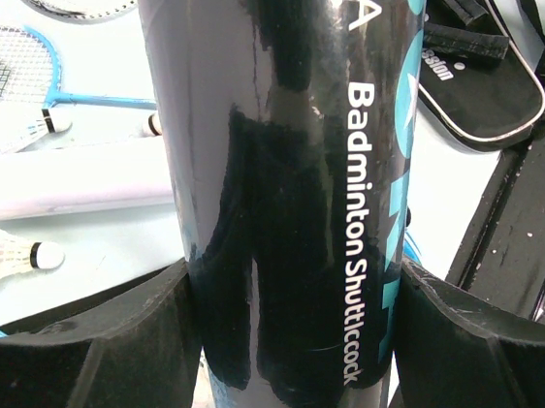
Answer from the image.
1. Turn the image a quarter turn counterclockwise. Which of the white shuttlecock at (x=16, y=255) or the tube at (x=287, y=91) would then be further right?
the white shuttlecock
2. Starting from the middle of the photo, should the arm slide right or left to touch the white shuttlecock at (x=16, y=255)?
left
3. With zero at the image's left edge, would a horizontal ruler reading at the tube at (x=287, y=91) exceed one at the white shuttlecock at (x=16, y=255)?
yes
